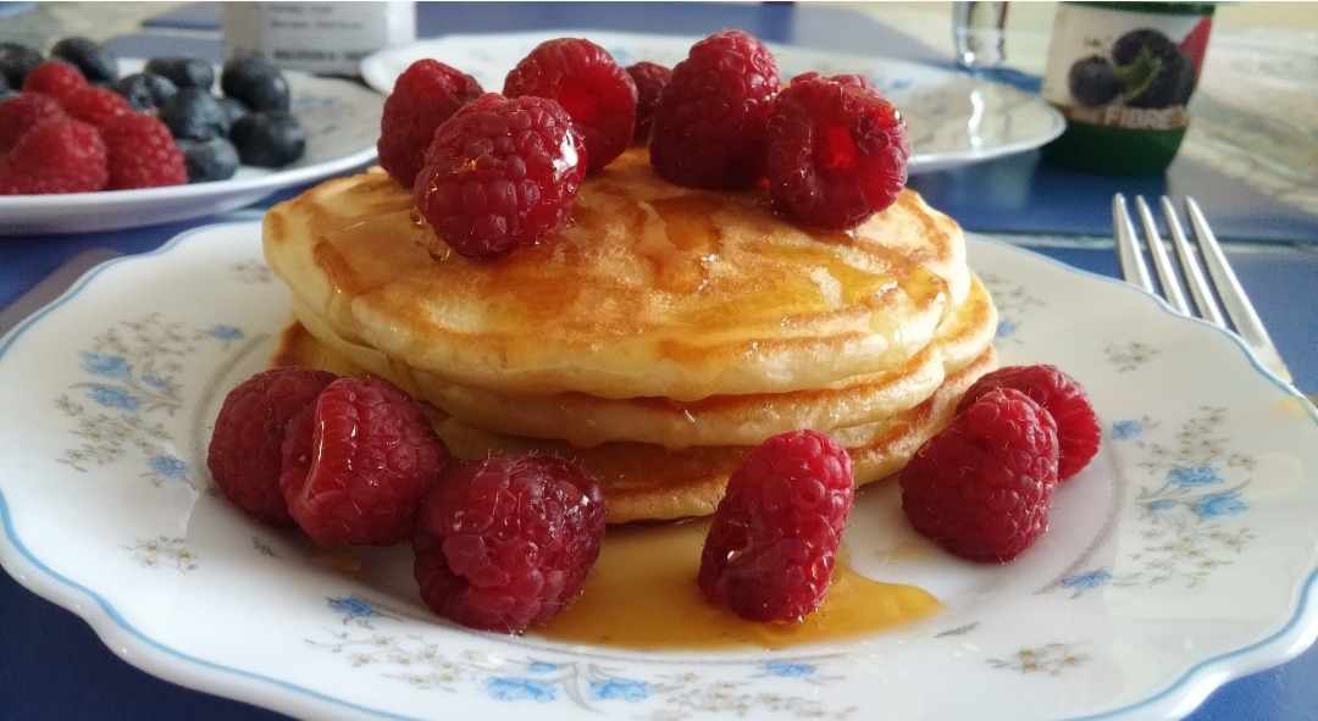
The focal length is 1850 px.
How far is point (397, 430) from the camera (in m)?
0.226
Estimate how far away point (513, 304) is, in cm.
24.3
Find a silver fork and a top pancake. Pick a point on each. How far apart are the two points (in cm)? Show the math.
Silver fork: pixel (1191, 273), depth ~ 33.7 cm
Top pancake: pixel (624, 292), depth ~ 24.6 cm
Difference in the image plane ~ 10.2 cm
Depth difference = 33.7 - 24.6 = 9.1 cm
Total distance = sqrt(difference in the image plane**2 + depth difference**2) = sqrt(10.2**2 + 9.1**2) = 13.7 cm
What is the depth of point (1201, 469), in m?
0.256
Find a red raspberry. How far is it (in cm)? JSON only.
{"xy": [508, 541], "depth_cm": 21.9}
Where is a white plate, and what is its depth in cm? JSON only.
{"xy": [915, 87], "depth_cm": 49.5}
